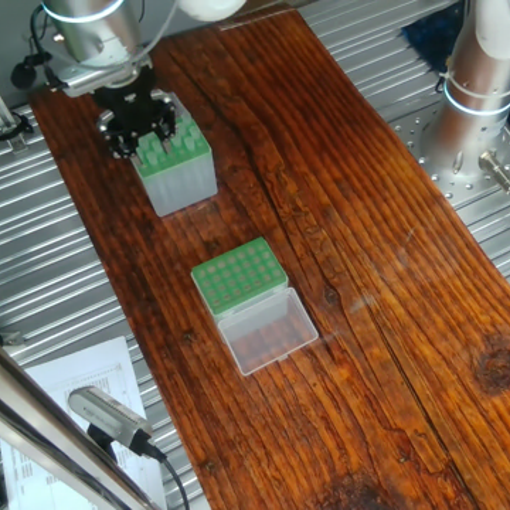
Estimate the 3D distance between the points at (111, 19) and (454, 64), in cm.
55.6
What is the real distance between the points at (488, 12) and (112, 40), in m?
0.51
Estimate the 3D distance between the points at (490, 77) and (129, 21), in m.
0.56
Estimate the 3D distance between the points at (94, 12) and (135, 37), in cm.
7.9
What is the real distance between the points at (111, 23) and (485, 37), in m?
0.53
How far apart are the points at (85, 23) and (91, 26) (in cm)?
0.8
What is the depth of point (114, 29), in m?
0.78
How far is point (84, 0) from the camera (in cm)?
73.0
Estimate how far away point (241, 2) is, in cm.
72.3
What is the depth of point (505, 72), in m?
1.03
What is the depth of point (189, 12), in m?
0.70
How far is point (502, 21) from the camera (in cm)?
93.4
